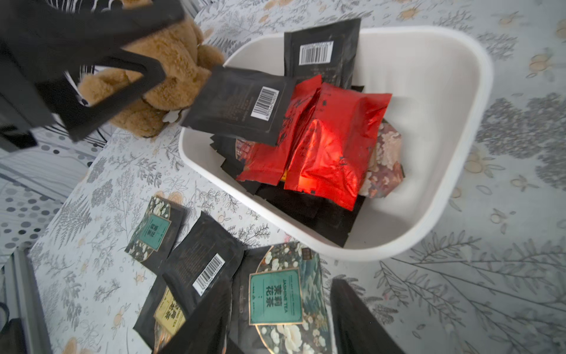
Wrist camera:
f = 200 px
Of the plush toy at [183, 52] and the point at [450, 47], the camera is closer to the point at [450, 47].
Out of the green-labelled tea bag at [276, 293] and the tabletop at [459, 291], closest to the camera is the tabletop.
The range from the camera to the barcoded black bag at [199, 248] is 22 cm.
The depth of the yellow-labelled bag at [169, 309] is 20 cm.
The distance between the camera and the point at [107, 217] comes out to 34 cm.
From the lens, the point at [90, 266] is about 31 cm away.
